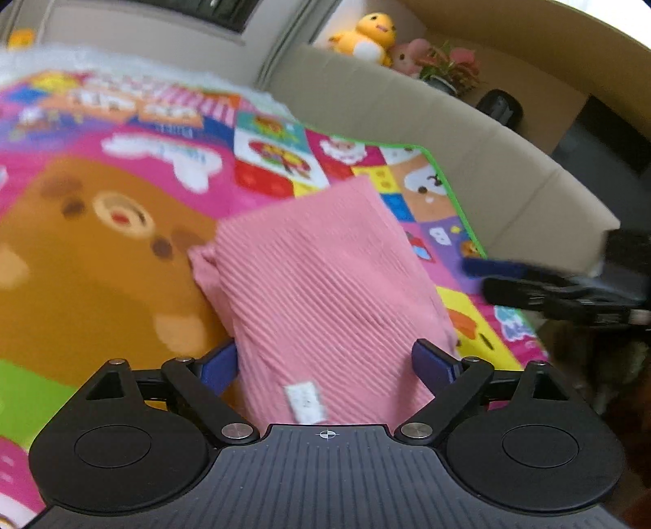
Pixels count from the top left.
- depth of the point at (92, 369)
Use metres.
- 0.113 m.
- Tell me how far it is between the point at (249, 240) and the point at (367, 105). Use metres.
- 0.854 m.
- how far is the point at (490, 220) from the point at (501, 212) in real life
Use metres.
- 0.032 m.
- closer one? the point at (490, 220) / the point at (76, 213)
- The point at (76, 213).
- camera to the point at (367, 105) distance pls
Use metres.
- 0.834 m.
- How far back from the lens is the point at (100, 81)? Use metres.
- 0.428 m.
- At what distance from the camera does the point at (501, 212) appear? Use metres.
- 0.554 m.
